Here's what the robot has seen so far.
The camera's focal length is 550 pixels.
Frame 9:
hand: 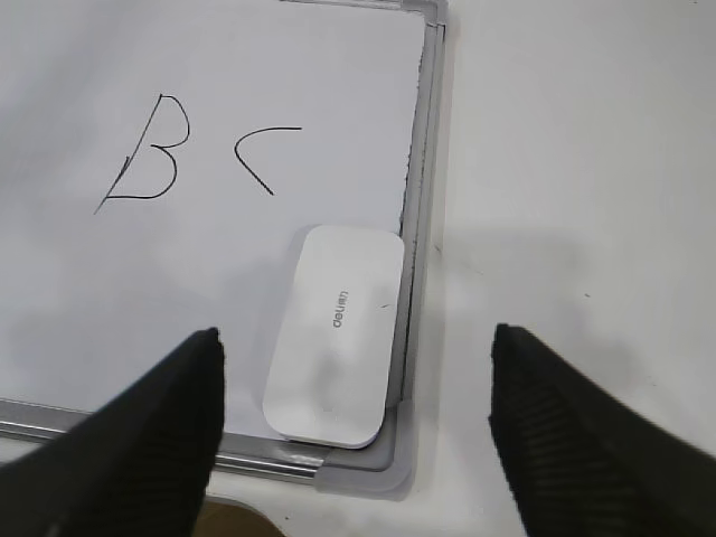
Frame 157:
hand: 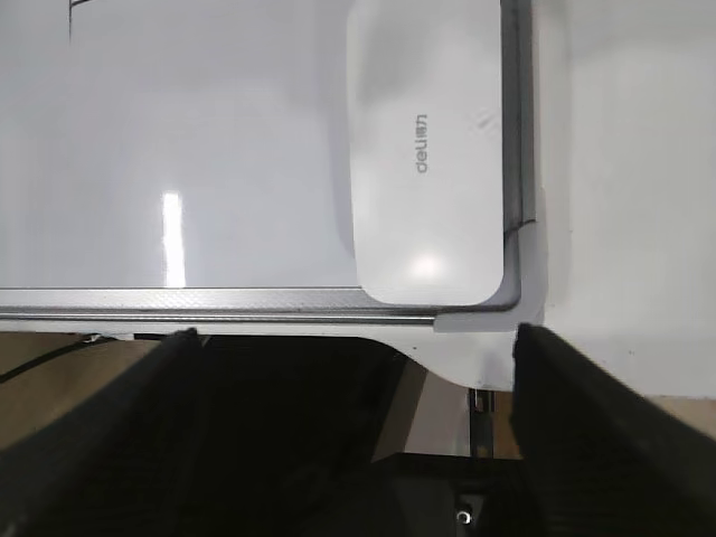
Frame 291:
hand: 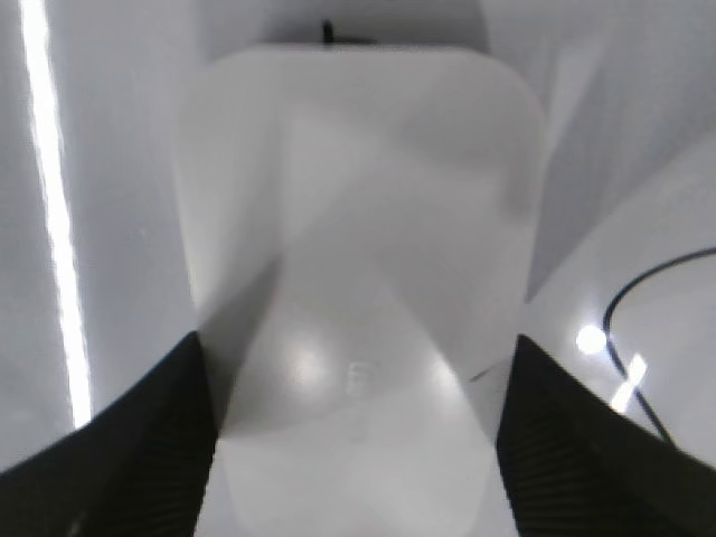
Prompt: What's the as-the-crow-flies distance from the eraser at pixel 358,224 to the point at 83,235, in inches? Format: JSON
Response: {"answer_in": 3.0}

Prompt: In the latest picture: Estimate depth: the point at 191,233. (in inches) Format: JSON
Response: {"answer_in": 3.8}

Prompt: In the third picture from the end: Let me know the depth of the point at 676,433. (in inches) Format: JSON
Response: {"answer_in": 12.1}

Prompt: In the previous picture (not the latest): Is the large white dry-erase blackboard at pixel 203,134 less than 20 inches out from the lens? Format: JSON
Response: {"answer": true}

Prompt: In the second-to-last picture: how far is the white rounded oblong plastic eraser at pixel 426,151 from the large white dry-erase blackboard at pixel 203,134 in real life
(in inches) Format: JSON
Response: {"answer_in": 4.8}

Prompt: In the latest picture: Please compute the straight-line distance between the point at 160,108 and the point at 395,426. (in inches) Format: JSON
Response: {"answer_in": 3.2}

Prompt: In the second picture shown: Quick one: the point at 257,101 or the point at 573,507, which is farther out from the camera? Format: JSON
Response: {"answer": "point at 257,101"}

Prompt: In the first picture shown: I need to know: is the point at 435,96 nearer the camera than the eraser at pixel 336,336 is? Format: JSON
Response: {"answer": false}

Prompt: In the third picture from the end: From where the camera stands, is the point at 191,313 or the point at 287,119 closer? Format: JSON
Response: {"answer": "point at 191,313"}

